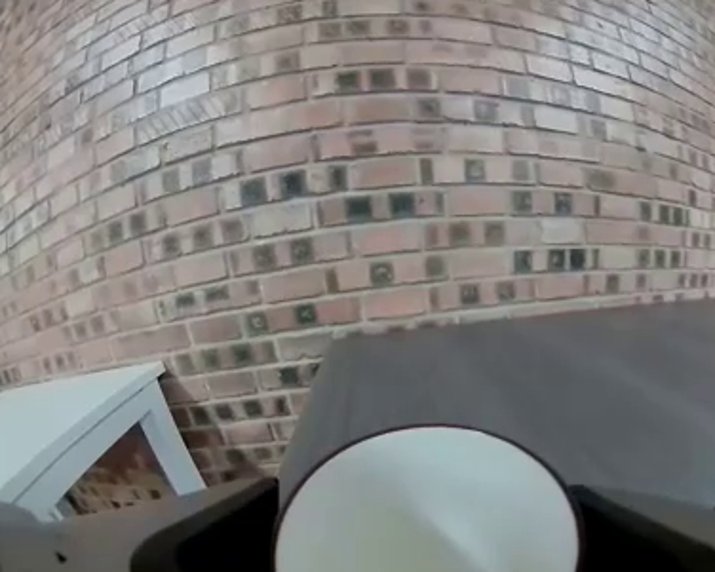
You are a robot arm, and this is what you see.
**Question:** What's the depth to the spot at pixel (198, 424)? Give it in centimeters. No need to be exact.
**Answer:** About 59 centimeters from the camera.

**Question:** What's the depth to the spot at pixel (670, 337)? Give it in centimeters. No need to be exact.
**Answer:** About 29 centimeters from the camera.

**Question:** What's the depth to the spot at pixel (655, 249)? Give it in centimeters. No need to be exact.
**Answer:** About 49 centimeters from the camera.

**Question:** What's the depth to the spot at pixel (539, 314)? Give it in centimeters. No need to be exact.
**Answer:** About 52 centimeters from the camera.

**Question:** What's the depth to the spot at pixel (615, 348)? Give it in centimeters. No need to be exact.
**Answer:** About 30 centimeters from the camera.

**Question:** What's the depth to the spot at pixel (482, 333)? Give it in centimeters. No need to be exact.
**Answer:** About 45 centimeters from the camera.

